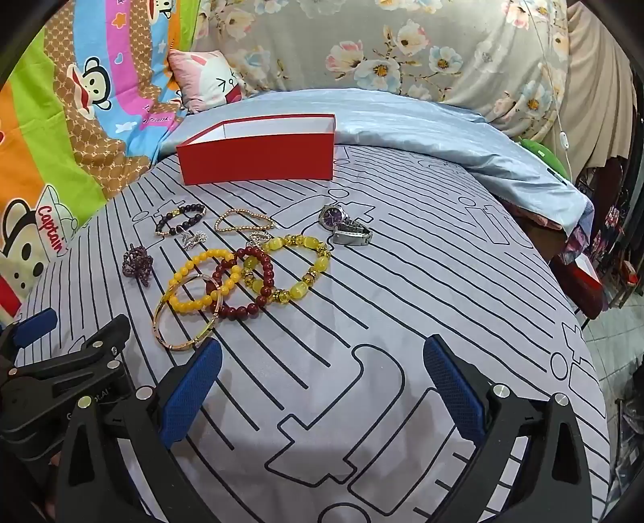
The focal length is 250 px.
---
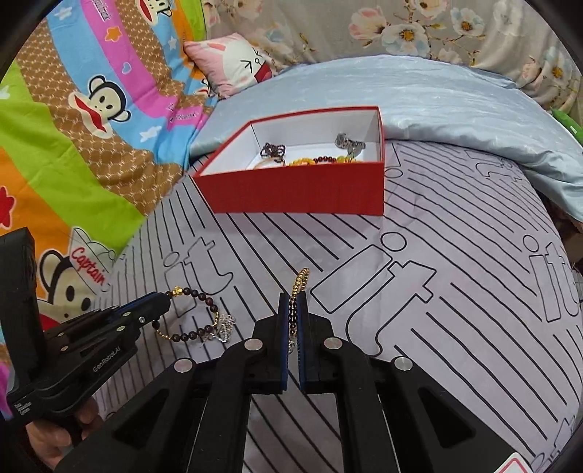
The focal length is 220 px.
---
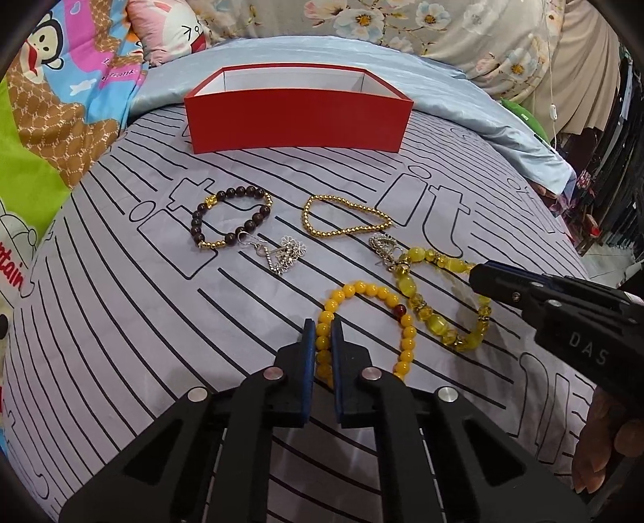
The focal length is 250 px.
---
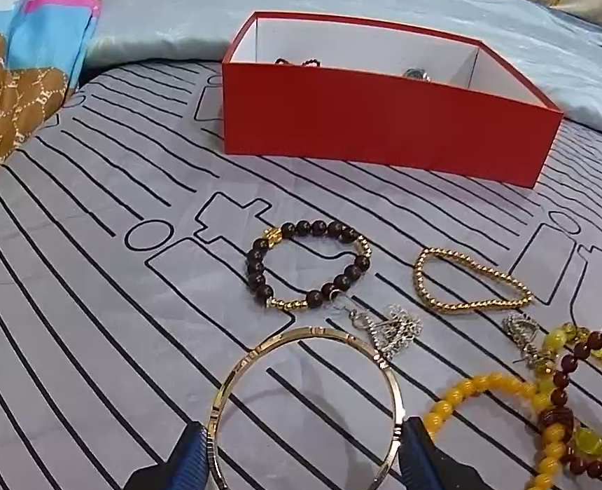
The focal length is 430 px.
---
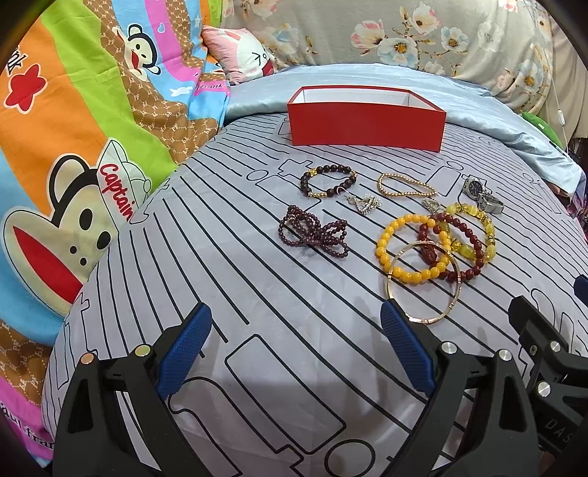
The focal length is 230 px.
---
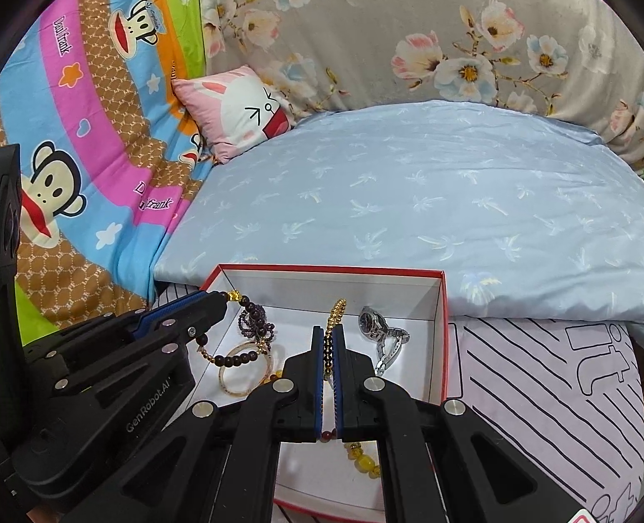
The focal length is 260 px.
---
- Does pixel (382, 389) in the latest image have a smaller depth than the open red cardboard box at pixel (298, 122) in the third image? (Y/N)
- Y
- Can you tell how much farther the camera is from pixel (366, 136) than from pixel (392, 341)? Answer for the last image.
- Around 38.1 cm
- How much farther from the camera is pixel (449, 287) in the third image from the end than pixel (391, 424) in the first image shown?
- 9.2 cm
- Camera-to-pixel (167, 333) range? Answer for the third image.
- Around 11.5 cm
